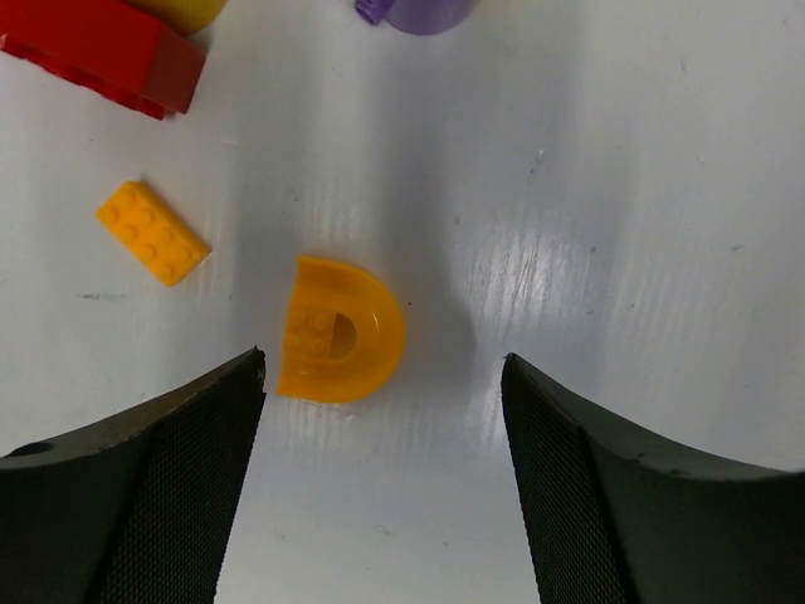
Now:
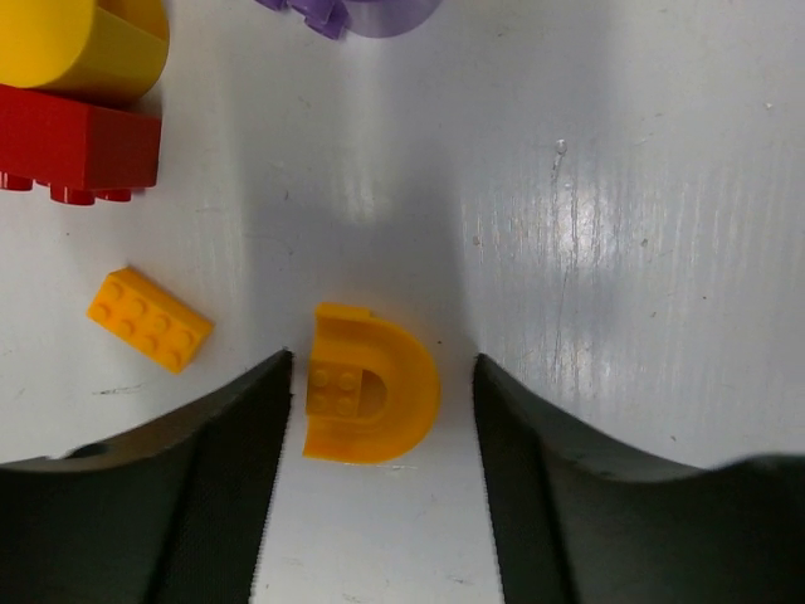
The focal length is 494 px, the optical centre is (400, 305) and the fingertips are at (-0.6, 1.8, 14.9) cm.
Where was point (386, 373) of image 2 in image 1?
[358, 320]
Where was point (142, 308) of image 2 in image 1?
[150, 218]
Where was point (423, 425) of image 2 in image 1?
[383, 375]
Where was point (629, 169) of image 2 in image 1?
[590, 187]
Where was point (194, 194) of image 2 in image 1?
[219, 129]
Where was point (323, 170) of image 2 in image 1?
[339, 134]
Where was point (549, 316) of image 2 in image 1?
[506, 296]
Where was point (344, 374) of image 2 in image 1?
[319, 316]
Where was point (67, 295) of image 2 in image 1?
[79, 194]
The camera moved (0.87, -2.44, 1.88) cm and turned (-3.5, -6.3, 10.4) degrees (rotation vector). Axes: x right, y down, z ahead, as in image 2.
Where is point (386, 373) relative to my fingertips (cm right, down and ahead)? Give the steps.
In image 1: (358, 320)
Lens distortion: small
Without the rotation = (358, 320) rotated by (3.5, 6.3, -10.4) degrees = (413, 292)
Disparity in y = 292 − 373 = -81 px
Pixels from centre = 292 − 305 = -13 px
Depth = (focal length × move down − pixels from centre × move ahead) / disparity = (494 × (-2.44) − (-13) × 1.88) / (-81) = (-1205.36 − (-24.44)) / (-81) = -1180.92 / (-81) = 14.6 cm
Right of the camera = (x − centre x) × depth / focal length = (386 − 400) × 14.6 / 494 = -0.4 cm
Down from the camera = (y − centre y) × depth / focal length = (373 − 305) × 14.6 / 494 = 2.0 cm
From the fingertips = (right, down, depth) − fingertips = (-0.4, 2.0, 14.6) − (-0.6, 1.8, 14.9) = (0.2, 0.2, -0.3) cm
Between the fingers? yes
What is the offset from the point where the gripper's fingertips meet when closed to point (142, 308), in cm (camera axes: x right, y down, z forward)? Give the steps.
In image 1: (150, 218)
Lens distortion: small
Without the rotation = (150, 218) rotated by (3.5, 6.3, -10.4) degrees = (199, 232)
Disparity in y = 232 − 308 = -76 px
Pixels from centre = 232 − 305 = -73 px
Depth = (focal length × move down − pixels from centre × move ahead) / disparity = (494 × (-2.44) − (-73) × 1.88) / (-76) = (-1205.36 − (-137.24)) / (-76) = -1068.12 / (-76) = 14.1 cm
Right of the camera = (x − centre x) × depth / focal length = (142 − 400) × 14.1 / 494 = -7.4 cm
Down from the camera = (y − centre y) × depth / focal length = (308 − 305) × 14.1 / 494 = 0.1 cm
From the fingertips = (right, down, depth) − fingertips = (-7.4, 0.1, 14.1) − (-0.6, 1.8, 14.9) = (-6.8, -1.7, -0.8) cm
Between the fingers? no
